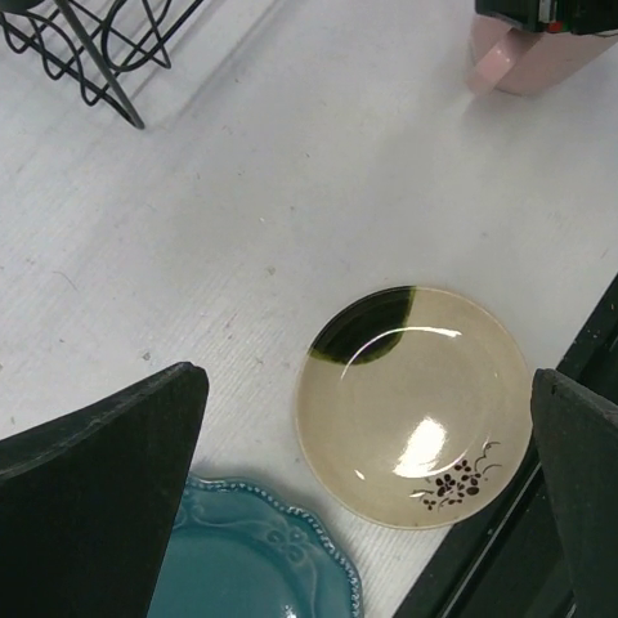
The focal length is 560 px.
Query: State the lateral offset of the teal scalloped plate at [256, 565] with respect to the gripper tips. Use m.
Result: Close to 0.073m left.
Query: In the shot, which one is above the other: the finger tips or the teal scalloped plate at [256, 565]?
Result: The finger tips appear above the teal scalloped plate at [256, 565] in the shot.
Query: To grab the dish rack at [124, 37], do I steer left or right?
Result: From what I can see, left.
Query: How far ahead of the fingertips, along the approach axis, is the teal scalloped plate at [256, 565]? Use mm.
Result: I'd say 13mm.
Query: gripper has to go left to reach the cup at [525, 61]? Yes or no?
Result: No
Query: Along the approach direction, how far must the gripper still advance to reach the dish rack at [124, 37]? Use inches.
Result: 11.1in from the fingertips.
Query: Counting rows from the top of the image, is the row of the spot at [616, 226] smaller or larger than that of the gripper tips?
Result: The row number is smaller for the spot at [616, 226].
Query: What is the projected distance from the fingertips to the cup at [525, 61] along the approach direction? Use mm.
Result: About 236mm along the axis.
